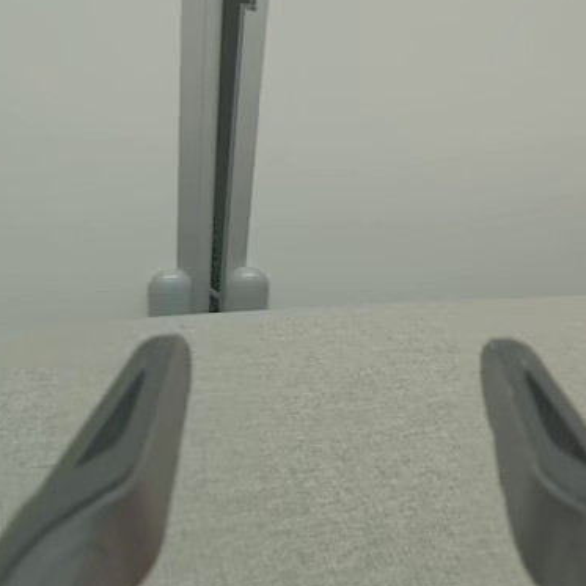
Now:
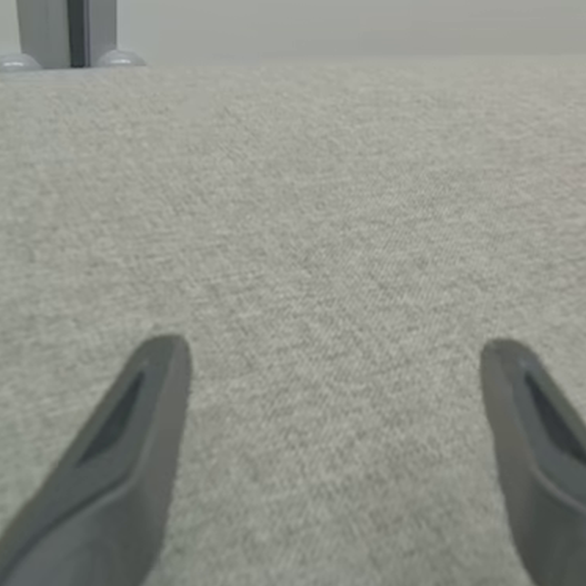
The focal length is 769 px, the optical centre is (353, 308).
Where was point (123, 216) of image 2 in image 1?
[248, 423]
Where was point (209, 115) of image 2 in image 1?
[301, 357]
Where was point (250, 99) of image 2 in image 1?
[327, 346]
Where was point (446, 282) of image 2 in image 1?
[419, 470]
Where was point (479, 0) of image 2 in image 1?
[533, 229]
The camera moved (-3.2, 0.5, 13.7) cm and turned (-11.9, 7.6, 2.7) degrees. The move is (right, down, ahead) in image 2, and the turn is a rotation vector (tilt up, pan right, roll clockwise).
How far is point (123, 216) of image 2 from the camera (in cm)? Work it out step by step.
Same point in image 1: (248, 423)
Lens distortion: small
With the camera's turn undone = (248, 423) rotated by (11.9, -7.6, -2.7) degrees = (145, 270)
Shift in y = 270 - 216 = 54 px
Pixels from centre = 270 - 308 = -38 px
Depth = (focal length · move down - pixels from centre · move ahead) / shift = (769 · 0.5 - (-38) · 13.7) / 54 = (384.5 - (-520.6)) / 54 = 905.1 / 54 = 16.8 cm
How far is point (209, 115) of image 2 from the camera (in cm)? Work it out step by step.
Same point in image 1: (301, 357)
Lens distortion: small
With the camera's turn undone = (301, 357) rotated by (11.9, -7.6, -2.7) degrees = (194, 201)
Shift in y = 201 - 115 = 86 px
Pixels from centre = 201 - 308 = -107 px
Depth = (focal length · move down - pixels from centre · move ahead) / shift = (769 · 0.5 - (-107) · 13.7) / 86 = (384.5 - (-1465.9)) / 86 = 1850.4 / 86 = 21.5 cm
